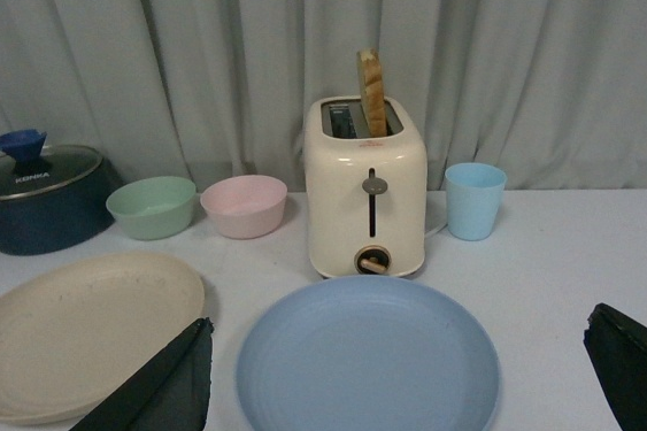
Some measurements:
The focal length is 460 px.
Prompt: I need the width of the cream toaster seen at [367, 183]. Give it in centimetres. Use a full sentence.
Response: The span of the cream toaster seen at [367, 183] from edge to edge is 12.6 cm.

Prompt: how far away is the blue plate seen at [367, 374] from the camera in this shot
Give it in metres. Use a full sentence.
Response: In camera coordinates, the blue plate seen at [367, 374] has a depth of 0.409 m.

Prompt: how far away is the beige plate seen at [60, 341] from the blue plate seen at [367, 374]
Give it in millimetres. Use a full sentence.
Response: In the real scene, the blue plate seen at [367, 374] and the beige plate seen at [60, 341] are separated by 307 mm, point to point.

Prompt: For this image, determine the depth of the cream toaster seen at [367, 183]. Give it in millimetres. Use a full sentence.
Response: The depth of the cream toaster seen at [367, 183] is 443 mm.

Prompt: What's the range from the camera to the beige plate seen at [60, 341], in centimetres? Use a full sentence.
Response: The distance between the lens and the beige plate seen at [60, 341] is 45.2 cm.

